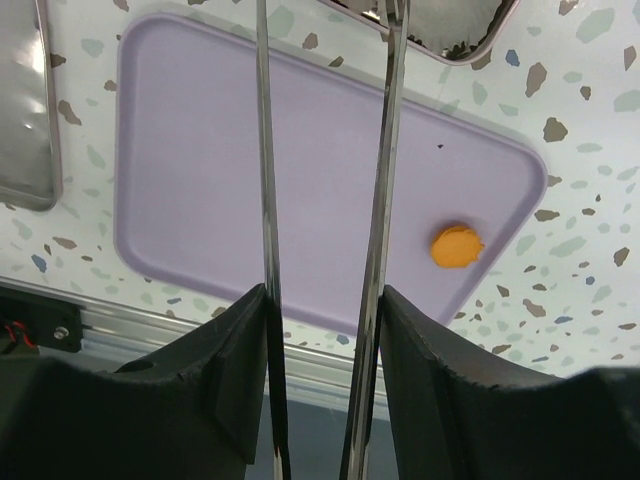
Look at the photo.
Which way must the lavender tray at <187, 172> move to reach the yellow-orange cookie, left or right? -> right
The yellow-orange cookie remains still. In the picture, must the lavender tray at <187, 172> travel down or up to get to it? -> down
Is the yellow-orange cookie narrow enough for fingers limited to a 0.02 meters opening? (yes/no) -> no
